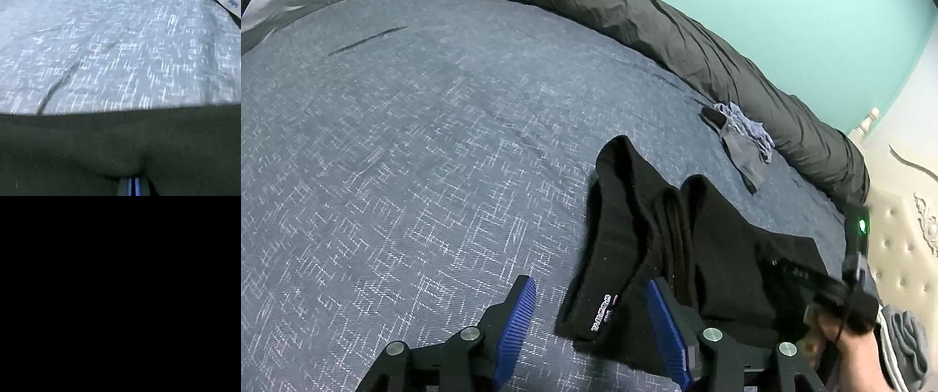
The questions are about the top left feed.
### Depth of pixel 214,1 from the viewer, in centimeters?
About 29.1 cm

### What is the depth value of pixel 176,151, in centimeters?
About 10.6 cm

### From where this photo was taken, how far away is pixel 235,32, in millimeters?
About 235 mm

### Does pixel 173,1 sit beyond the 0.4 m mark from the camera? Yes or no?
No

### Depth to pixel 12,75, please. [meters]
About 0.260 m

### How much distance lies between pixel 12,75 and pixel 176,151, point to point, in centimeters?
About 23.2 cm

